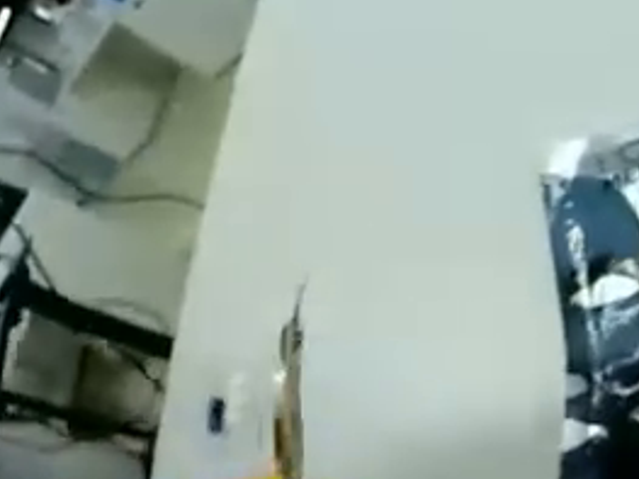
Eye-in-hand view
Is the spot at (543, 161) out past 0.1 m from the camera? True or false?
True.
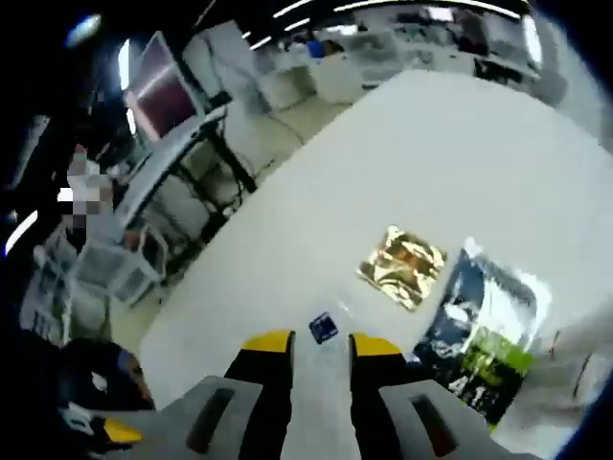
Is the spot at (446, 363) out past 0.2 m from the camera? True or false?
False.
